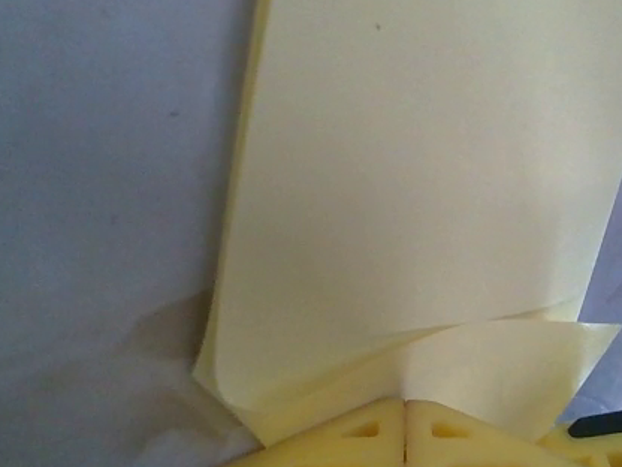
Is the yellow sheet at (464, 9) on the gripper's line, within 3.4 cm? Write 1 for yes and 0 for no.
0
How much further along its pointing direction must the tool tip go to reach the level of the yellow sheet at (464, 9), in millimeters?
10
